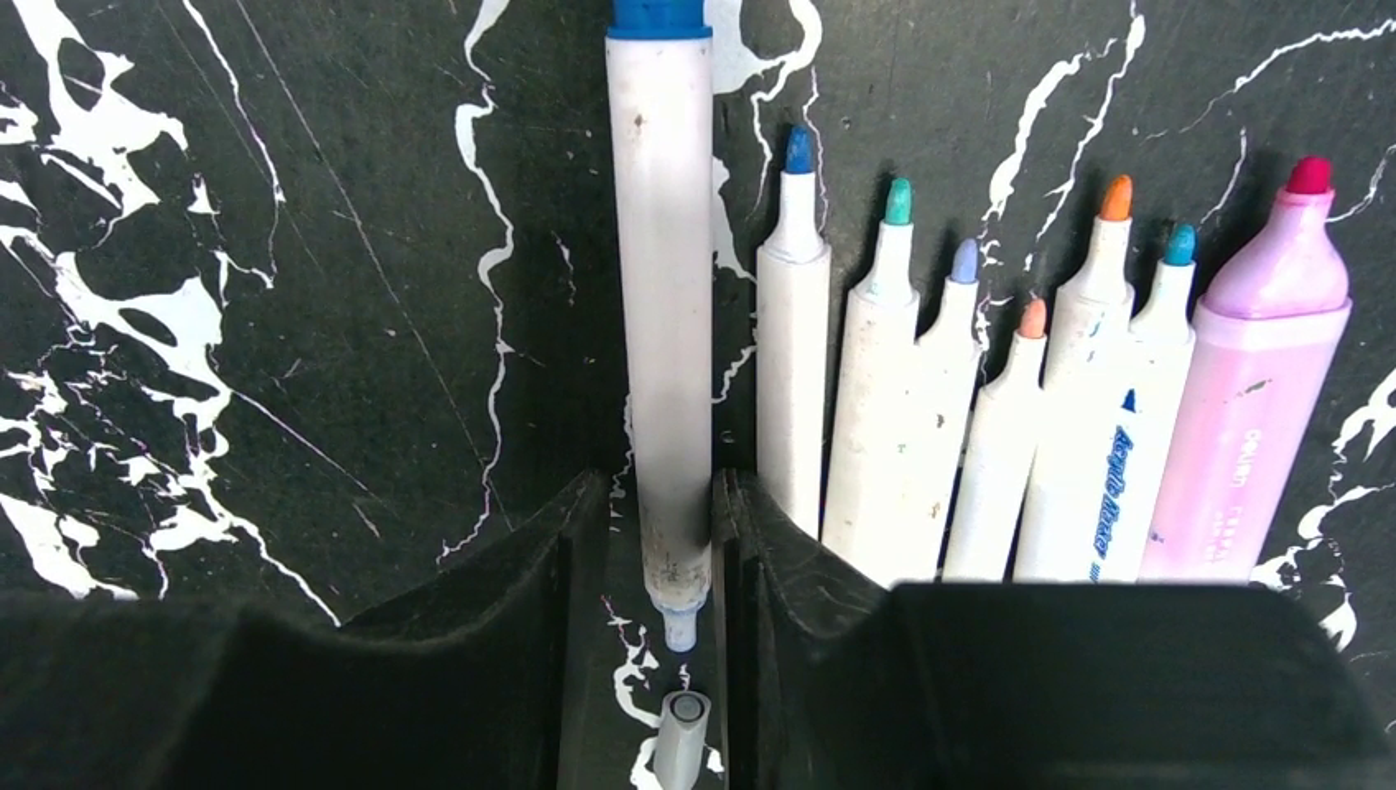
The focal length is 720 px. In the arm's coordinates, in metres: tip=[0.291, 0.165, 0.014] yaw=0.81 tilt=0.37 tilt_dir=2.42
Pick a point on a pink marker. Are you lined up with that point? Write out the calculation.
Pink marker: at (1276, 305)
Spot straight below the gripper: (659, 484)
Offset right in the image ≈ 0.107 m
Offset up in the image ≈ 0.044 m
Image right, in the arm's axes = (cos(yaw), sin(yaw)) = (cos(0.81), sin(0.81)) = (0.689, 0.724)
Image up, in the arm's axes = (-sin(yaw), cos(yaw)) = (-0.724, 0.689)
Move = offset right × image right + offset up × image up = 0.107 × (0.689, 0.724) + 0.044 × (-0.724, 0.689) = (0.042, 0.108) m
Goal = tip + move = (0.291, 0.165) + (0.042, 0.108) = (0.333, 0.273) m
Distance to move = √(0.042² + 0.108²) = 0.116 m
Lined up (within 0.02 m)? 0.116 ≥ 0.02, so no
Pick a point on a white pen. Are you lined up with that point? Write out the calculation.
White pen: at (1001, 445)
Spot straight below the gripper: (659, 484)
Offset right in the image ≈ 0.068 m
Offset up in the image ≈ 0.012 m
Image right, in the arm's axes = (cos(yaw), sin(yaw)) = (cos(0.81), sin(0.81)) = (0.689, 0.724)
Image up, in the arm's axes = (-sin(yaw), cos(yaw)) = (-0.724, 0.689)
Move = offset right × image right + offset up × image up = 0.068 × (0.689, 0.724) + 0.012 × (-0.724, 0.689) = (0.038, 0.058) m
Goal = tip + move = (0.291, 0.165) + (0.038, 0.058) = (0.329, 0.223) m
Distance to move = √(0.038² + 0.058²) = 0.069 m
Lined up (within 0.02 m)? 0.069 ≥ 0.02, so no
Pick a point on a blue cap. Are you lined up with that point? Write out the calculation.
Blue cap: at (797, 147)
Spot straight below the gripper: (659, 484)
Offset right in the image ≈ 0.024 m
Offset up in the image ≈ 0.068 m
Image right, in the arm's axes = (cos(yaw), sin(yaw)) = (cos(0.81), sin(0.81)) = (0.689, 0.724)
Image up, in the arm's axes = (-sin(yaw), cos(yaw)) = (-0.724, 0.689)
Move = offset right × image right + offset up × image up = 0.024 × (0.689, 0.724) + 0.068 × (-0.724, 0.689) = (-0.033, 0.064) m
Goal = tip + move = (0.291, 0.165) + (-0.033, 0.064) = (0.258, 0.229) m
Distance to move = √((-0.033)² + 0.064²) = 0.072 m
Lined up (within 0.02 m)? 0.072 ≥ 0.02, so no
